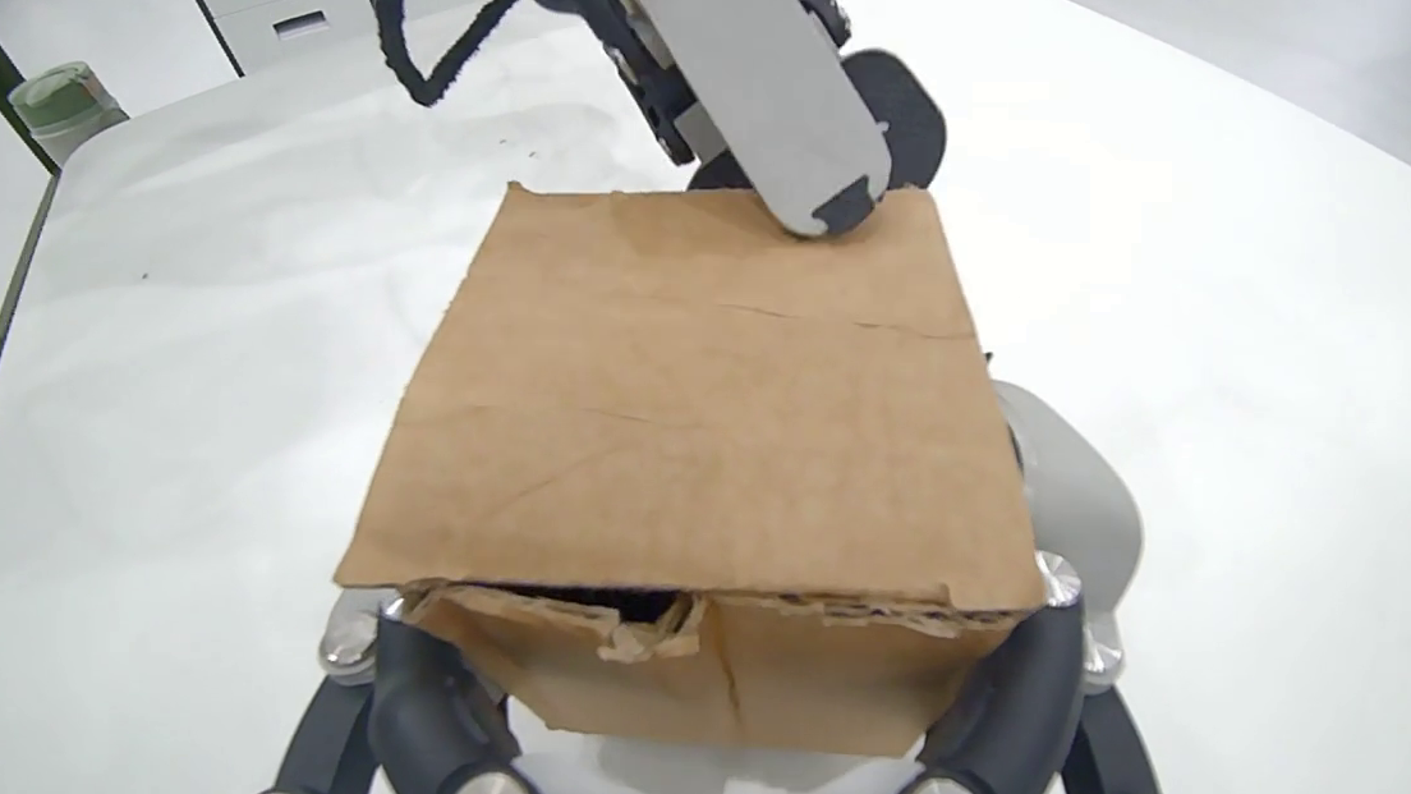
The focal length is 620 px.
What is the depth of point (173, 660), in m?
0.167
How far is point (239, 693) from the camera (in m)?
0.161
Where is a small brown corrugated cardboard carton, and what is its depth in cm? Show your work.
Location: (697, 476)
Endpoints: (379, 466), (1019, 474)
Size in pixels = sqrt((1019 - 379)^2 + (474 - 466)^2) = 640 px
Real size: about 8.2 cm
Depth = focal length * real size / size in pixels = 620 * 8.2 / 640 = 7.9 cm
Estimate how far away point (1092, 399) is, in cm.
19.7
